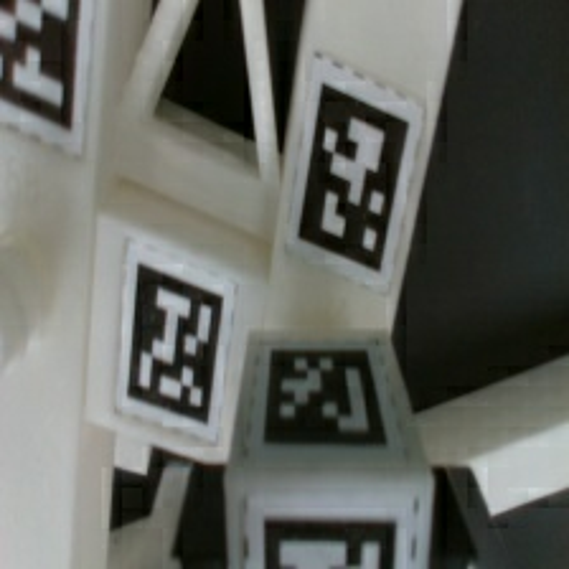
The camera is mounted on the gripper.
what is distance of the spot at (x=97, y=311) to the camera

9.2 cm

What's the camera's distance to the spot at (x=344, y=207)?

8.9 cm

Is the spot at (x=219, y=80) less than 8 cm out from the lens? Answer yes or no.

no

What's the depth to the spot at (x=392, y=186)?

8.8 cm

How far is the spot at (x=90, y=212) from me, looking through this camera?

8.7 cm

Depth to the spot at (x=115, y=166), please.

9.4 cm

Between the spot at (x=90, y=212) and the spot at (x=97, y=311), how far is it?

1.3 cm

